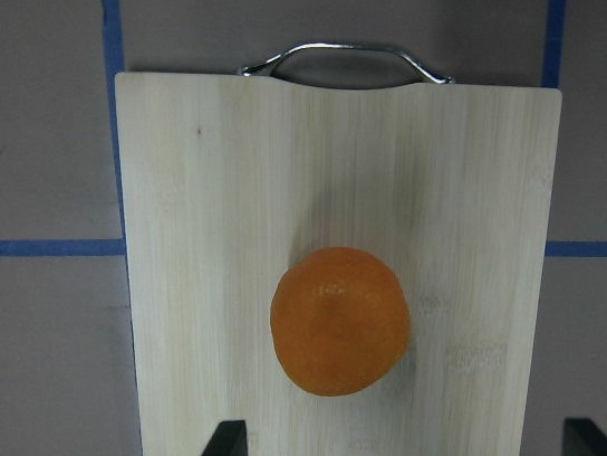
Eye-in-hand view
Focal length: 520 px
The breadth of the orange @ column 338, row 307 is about 6.4 cm.
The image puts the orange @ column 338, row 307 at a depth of 22.8 cm.
